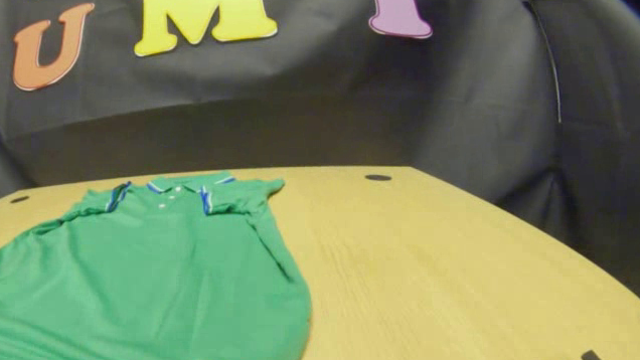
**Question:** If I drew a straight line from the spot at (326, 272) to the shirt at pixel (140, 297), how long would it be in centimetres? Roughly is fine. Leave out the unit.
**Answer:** 17

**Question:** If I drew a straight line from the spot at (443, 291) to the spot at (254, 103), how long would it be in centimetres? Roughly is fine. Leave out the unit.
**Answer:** 60

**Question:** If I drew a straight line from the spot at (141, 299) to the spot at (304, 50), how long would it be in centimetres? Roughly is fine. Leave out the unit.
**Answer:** 65

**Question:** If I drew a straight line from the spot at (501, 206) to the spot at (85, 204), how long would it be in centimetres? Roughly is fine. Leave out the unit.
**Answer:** 92

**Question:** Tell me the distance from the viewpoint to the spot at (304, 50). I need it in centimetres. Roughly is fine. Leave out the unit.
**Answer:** 68

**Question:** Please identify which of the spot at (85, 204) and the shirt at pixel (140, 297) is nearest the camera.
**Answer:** shirt at pixel (140, 297)

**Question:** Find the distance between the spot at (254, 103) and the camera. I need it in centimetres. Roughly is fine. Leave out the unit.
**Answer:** 71

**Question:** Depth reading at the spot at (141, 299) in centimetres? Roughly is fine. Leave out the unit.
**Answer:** 21

